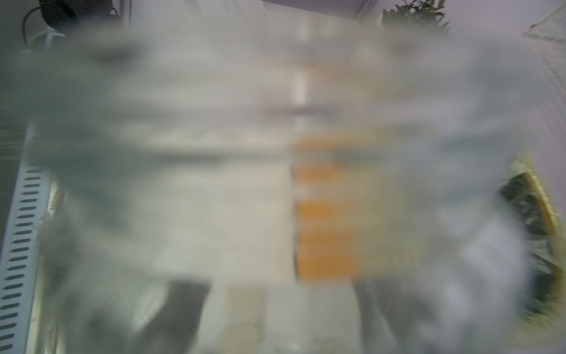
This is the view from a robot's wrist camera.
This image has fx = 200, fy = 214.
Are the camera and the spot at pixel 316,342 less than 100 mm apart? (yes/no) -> yes
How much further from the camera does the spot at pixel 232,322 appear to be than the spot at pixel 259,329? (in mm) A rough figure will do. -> The spot at pixel 232,322 sits 116 mm further back.
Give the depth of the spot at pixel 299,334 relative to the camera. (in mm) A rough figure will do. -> 182 mm or so.
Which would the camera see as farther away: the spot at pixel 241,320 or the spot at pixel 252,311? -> My answer is the spot at pixel 241,320.
